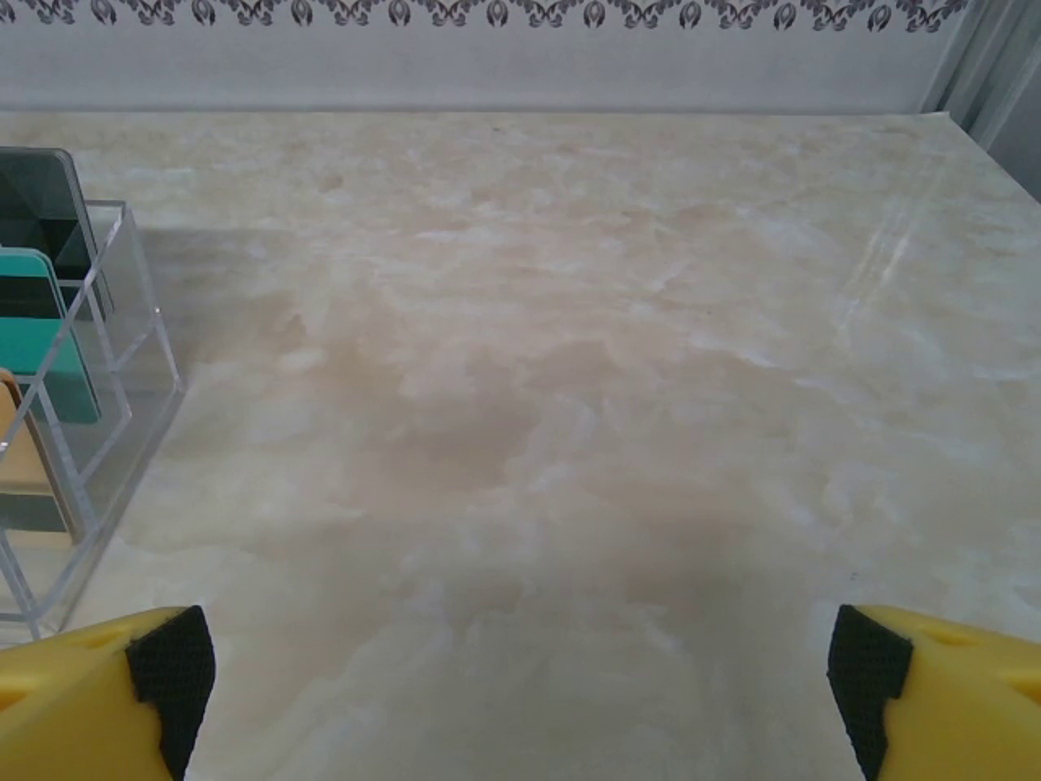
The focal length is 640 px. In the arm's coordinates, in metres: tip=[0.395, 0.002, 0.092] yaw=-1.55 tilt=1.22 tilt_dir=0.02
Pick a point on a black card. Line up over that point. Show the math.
Black card: at (41, 196)
Going straight down, the gripper lands: below the image
Gap right in the image ≈ -0.147 m
Gap up in the image ≈ 0.140 m
Image right, in the arm's axes = (cos(yaw), sin(yaw)) = (cos(-1.55), sin(-1.55)) = (0.021, -1.000)
Image up, in the arm's axes = (-sin(yaw), cos(yaw)) = (1.000, 0.021)
Move = gap right × image right + gap up × image up = -0.147 × (0.021, -1.000) + 0.140 × (1.000, 0.021) = (0.137, 0.150) m
Goal = tip + move = (0.395, 0.002) + (0.137, 0.150) = (0.532, 0.152) m
Length of the move = √(0.137² + 0.150²) = 0.203 m
Lined up already (within 0.02 m)? 0.203 ≥ 0.02, so no
